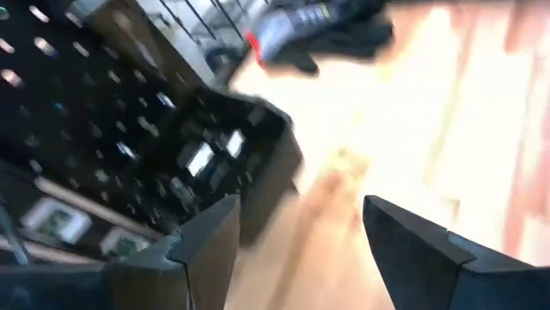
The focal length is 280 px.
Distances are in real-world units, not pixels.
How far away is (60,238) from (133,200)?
50 mm

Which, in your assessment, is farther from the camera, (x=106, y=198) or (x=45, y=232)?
(x=106, y=198)

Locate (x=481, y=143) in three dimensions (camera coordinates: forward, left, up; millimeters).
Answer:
(275, -204, 14)

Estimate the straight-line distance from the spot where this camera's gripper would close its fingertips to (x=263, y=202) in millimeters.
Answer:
75

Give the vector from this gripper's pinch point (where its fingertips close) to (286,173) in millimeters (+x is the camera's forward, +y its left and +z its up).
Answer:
(84, 4, 8)

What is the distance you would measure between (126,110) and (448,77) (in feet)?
1.125

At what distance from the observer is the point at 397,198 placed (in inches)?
10.99

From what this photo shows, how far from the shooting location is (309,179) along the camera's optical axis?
12.97 inches

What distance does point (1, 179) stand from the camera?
14.1 centimetres

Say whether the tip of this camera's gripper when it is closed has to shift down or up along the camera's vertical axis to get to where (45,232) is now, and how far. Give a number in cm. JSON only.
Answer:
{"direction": "down", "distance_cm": 2.5}

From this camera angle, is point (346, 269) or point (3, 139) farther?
point (346, 269)

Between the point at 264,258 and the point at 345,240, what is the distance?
0.294 feet

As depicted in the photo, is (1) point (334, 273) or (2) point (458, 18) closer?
(1) point (334, 273)

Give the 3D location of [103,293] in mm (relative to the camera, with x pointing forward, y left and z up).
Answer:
(36, 23, -18)

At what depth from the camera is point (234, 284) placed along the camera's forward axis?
0.979 feet

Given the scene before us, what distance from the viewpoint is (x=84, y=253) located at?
0.607ft

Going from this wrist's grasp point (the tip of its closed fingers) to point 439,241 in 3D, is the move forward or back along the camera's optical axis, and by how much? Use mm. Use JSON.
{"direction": "back", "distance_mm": 42}

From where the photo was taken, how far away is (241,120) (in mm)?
215

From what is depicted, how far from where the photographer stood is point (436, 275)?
0.065 metres

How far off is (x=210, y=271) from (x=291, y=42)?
1.327 ft

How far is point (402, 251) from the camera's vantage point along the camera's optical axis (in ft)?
0.257

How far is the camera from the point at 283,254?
0.969 feet

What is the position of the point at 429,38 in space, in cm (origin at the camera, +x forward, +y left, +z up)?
(36.9, -20.3, 15.9)

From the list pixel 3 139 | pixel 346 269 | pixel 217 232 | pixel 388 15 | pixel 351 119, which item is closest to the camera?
pixel 217 232

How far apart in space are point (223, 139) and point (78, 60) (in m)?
0.114

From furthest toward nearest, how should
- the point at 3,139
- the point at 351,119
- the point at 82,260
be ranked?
the point at 351,119, the point at 82,260, the point at 3,139

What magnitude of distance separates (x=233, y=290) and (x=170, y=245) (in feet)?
0.853
